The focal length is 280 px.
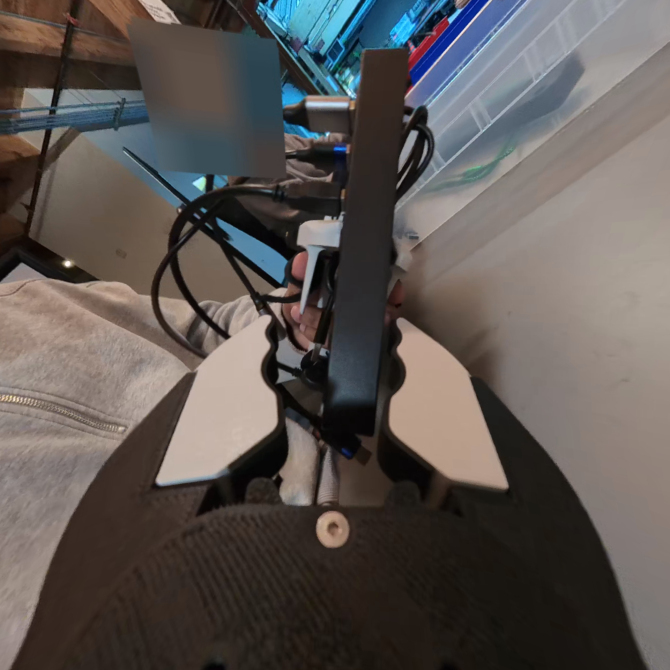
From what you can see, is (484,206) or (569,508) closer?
(569,508)

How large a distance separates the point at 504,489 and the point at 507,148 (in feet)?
1.061

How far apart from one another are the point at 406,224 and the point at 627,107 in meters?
0.183

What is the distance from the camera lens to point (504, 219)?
0.804 feet

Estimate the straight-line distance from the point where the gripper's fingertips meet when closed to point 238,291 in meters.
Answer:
4.396

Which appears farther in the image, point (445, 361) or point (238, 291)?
point (238, 291)

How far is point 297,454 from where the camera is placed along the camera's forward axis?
1.002ft

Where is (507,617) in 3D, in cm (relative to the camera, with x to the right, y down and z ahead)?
(2.5, 4.1, 4.1)

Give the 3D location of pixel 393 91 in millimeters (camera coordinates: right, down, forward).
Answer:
(25, -102, 118)

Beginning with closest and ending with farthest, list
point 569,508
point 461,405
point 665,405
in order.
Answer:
1. point 569,508
2. point 461,405
3. point 665,405

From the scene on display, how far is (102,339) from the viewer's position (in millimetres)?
321

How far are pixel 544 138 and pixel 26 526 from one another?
530 mm

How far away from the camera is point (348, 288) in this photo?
114mm

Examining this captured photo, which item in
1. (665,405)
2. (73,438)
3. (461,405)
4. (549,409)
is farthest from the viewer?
(73,438)

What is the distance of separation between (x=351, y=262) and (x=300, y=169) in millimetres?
1132

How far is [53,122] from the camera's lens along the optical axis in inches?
108.17

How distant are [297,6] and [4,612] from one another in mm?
7482

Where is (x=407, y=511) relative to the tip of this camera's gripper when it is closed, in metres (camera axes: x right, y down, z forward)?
(0.014, 0.040, -0.093)

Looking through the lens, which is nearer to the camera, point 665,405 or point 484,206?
point 665,405

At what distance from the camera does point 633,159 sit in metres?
0.183

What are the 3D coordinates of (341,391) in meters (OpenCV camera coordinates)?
(0.003, 0.022, 0.111)

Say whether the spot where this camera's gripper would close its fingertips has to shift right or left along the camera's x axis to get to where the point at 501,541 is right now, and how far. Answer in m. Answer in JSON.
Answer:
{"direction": "right", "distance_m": 0.032}

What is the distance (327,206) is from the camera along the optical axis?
0.453 ft

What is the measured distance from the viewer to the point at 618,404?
0.387 feet

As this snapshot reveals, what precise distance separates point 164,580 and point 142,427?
40 millimetres

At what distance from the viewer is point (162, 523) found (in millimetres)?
54

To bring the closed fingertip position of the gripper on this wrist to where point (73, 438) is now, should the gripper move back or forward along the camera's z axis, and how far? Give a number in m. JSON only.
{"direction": "forward", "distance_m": 0.107}
